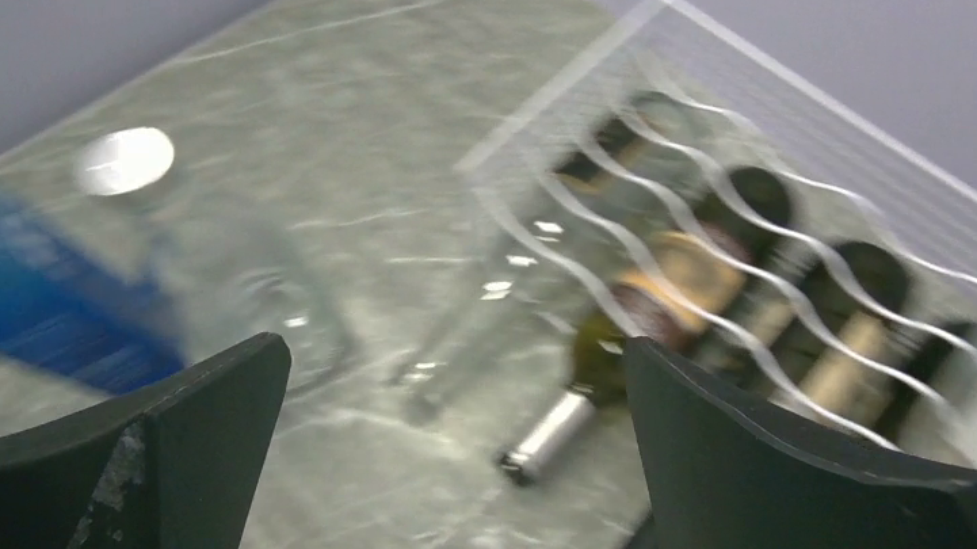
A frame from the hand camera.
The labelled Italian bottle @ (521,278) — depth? 426 millimeters.
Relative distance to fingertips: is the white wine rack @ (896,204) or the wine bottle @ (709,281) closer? The wine bottle.
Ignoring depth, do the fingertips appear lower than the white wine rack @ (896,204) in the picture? Yes.
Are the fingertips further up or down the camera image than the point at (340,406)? Up.
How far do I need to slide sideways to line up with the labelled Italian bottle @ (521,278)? 39 millimeters to the right.
